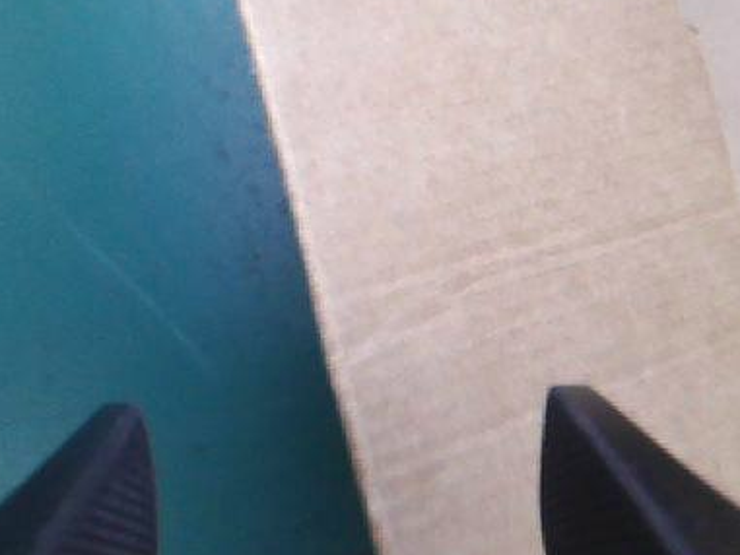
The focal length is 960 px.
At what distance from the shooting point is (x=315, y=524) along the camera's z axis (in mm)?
268

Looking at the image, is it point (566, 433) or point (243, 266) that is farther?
point (243, 266)

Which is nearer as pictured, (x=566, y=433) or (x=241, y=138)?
(x=566, y=433)

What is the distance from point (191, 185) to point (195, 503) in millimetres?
88

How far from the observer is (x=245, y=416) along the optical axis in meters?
0.267

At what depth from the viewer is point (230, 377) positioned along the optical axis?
267 mm

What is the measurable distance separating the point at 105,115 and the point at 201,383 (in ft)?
0.261

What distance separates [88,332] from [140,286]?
2.0 centimetres

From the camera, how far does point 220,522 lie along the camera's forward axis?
26.8cm

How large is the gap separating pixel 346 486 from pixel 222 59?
0.404 ft

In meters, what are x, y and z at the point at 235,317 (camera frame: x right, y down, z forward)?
(-0.037, 0.011, 0.266)

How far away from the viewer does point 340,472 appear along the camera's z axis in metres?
0.267

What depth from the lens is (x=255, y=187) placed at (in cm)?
26.5

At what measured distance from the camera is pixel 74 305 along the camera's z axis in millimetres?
267

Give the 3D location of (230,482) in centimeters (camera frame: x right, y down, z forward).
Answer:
(-3.9, 5.6, 26.8)

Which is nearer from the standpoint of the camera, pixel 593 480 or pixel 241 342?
pixel 593 480

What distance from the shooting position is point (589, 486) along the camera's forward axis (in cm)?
10.1
